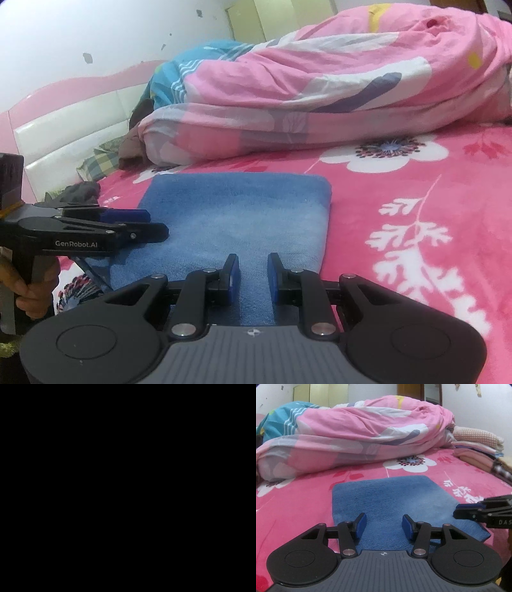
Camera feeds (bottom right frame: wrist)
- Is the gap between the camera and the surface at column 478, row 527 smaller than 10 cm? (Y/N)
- N
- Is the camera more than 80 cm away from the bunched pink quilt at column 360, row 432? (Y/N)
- N
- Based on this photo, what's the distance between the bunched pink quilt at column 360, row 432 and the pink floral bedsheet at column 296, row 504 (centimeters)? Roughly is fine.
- 30 cm
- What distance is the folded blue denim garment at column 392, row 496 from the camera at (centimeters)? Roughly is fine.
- 20 cm
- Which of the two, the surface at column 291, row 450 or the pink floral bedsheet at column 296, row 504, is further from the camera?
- the surface at column 291, row 450
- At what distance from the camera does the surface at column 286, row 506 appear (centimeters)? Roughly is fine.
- 23 cm
